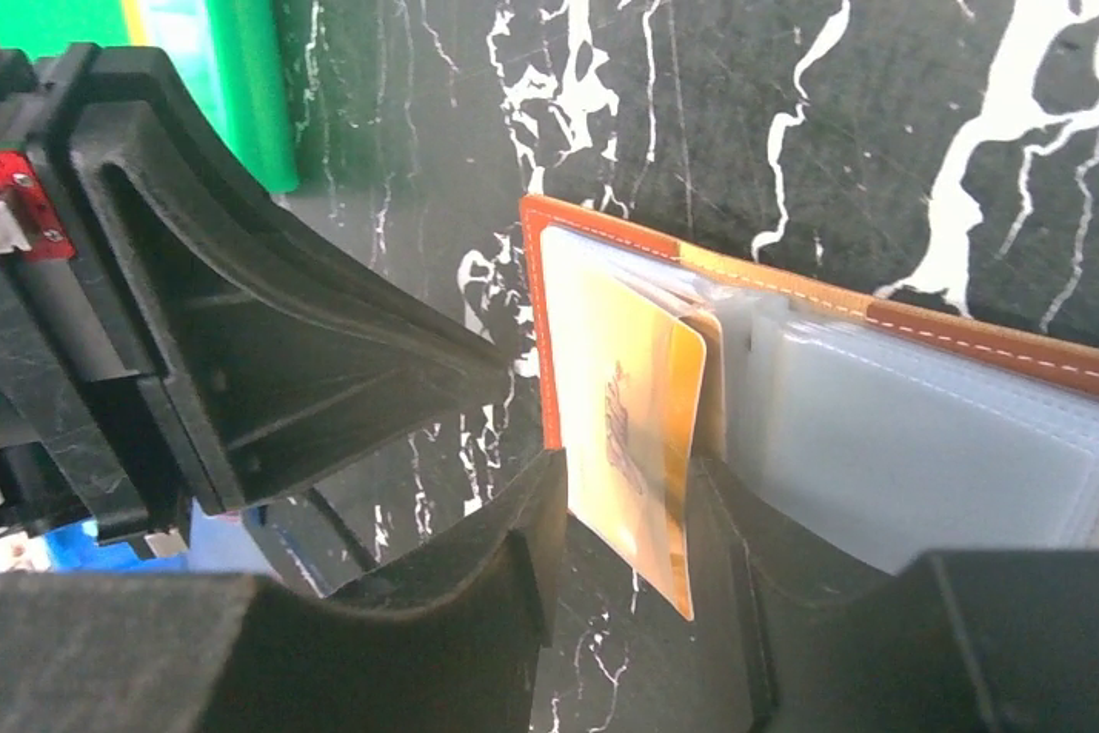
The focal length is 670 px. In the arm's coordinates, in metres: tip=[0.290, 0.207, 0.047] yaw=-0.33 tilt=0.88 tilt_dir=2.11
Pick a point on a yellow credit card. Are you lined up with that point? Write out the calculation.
Yellow credit card: at (634, 408)
Where the gripper would land if it went straight down: (634, 438)
Offset right in the image ≈ 0.001 m
Offset up in the image ≈ 0.008 m
Image right, in the arm's axes = (cos(yaw), sin(yaw)) = (cos(-0.33), sin(-0.33)) = (0.946, -0.324)
Image up, in the arm's axes = (-sin(yaw), cos(yaw)) = (0.324, 0.946)
Move = offset right · image right + offset up · image up = 0.001 · (0.946, -0.324) + 0.008 · (0.324, 0.946) = (0.004, 0.007) m
Target = tip + move = (0.290, 0.207) + (0.004, 0.007) = (0.294, 0.214) m
Distance to move = √(0.004² + 0.007²) = 0.008 m
Lined up (within 0.02 m)? 0.008 < 0.02, so yes
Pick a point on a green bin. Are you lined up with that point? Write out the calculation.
Green bin: at (211, 77)
Where the gripper would land if it went straight down: (634, 438)
Offset right in the image ≈ -0.196 m
Offset up in the image ≈ 0.087 m
Image right, in the arm's axes = (cos(yaw), sin(yaw)) = (cos(-0.33), sin(-0.33)) = (0.946, -0.324)
Image up, in the arm's axes = (-sin(yaw), cos(yaw)) = (0.324, 0.946)
Move = offset right · image right + offset up · image up = -0.196 · (0.946, -0.324) + 0.087 · (0.324, 0.946) = (-0.157, 0.146) m
Target = tip + move = (0.290, 0.207) + (-0.157, 0.146) = (0.133, 0.353) m
Distance to move = √((-0.157)² + 0.146²) = 0.214 m
Lined up (within 0.02 m)? 0.214 ≥ 0.02, so no
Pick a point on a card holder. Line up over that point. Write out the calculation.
Card holder: at (1058, 362)
Where the gripper would land if it went straight down: (634, 438)
Offset right in the image ≈ 0.078 m
Offset up in the image ≈ 0.031 m
Image right, in the arm's axes = (cos(yaw), sin(yaw)) = (cos(-0.33), sin(-0.33)) = (0.946, -0.324)
Image up, in the arm's axes = (-sin(yaw), cos(yaw)) = (0.324, 0.946)
Move = offset right · image right + offset up · image up = 0.078 · (0.946, -0.324) + 0.031 · (0.324, 0.946) = (0.084, 0.004) m
Target = tip + move = (0.290, 0.207) + (0.084, 0.004) = (0.374, 0.211) m
Distance to move = √(0.084² + 0.004²) = 0.084 m
Lined up to begin with (within 0.02 m)? 0.084 ≥ 0.02, so no
